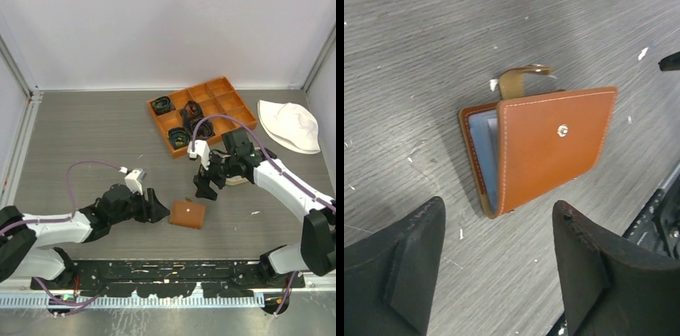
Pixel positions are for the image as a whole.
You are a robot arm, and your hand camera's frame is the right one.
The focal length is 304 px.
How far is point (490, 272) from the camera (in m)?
0.207
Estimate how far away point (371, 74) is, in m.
0.163
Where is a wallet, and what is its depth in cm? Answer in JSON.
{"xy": [549, 147], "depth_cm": 19.8}
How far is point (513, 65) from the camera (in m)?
0.227
